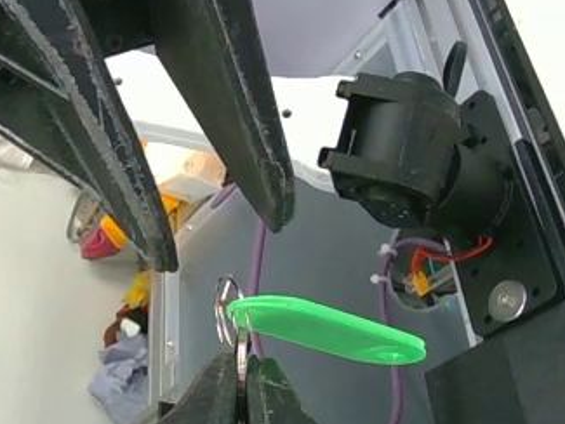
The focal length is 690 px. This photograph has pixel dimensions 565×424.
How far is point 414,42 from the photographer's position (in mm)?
673

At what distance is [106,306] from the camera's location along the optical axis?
272.1 cm

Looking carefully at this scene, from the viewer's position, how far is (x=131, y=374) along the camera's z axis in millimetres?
2355

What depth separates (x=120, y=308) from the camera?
2.758 m

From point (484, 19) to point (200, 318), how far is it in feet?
1.502

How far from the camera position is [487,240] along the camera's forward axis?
1.631 feet

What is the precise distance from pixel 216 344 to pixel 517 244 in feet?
1.329

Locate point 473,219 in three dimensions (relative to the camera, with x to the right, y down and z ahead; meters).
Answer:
(0.134, 0.006, 0.487)

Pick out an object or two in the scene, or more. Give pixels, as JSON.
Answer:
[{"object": "keyring", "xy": [228, 306]}]

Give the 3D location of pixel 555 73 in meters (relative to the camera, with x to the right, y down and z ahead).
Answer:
(0.201, -0.101, 0.524)

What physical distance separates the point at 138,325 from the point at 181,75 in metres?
2.418

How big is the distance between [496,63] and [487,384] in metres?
0.267

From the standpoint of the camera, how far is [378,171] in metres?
0.425

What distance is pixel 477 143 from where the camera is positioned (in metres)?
0.548

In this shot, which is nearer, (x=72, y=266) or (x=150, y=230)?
(x=150, y=230)

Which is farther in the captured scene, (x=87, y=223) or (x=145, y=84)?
(x=87, y=223)

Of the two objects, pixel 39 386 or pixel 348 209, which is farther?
pixel 39 386

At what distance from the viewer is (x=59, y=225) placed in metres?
2.830
